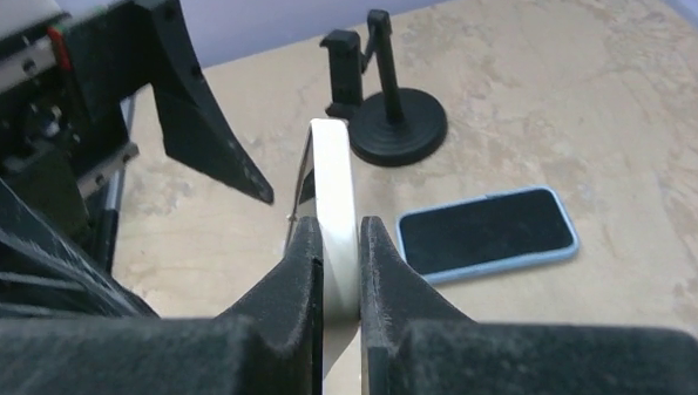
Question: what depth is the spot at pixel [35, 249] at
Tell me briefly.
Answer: Measured from the camera, the spot at pixel [35, 249] is 201 millimetres away.

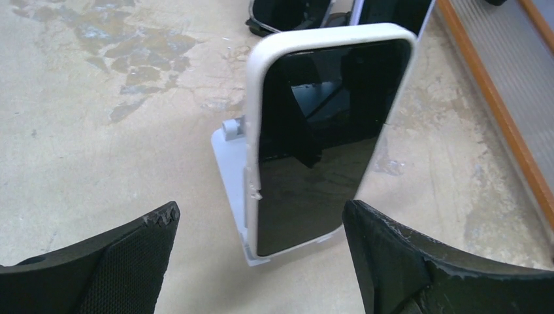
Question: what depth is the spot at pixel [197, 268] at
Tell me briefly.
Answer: Measured from the camera, the spot at pixel [197, 268] is 203 millimetres away.

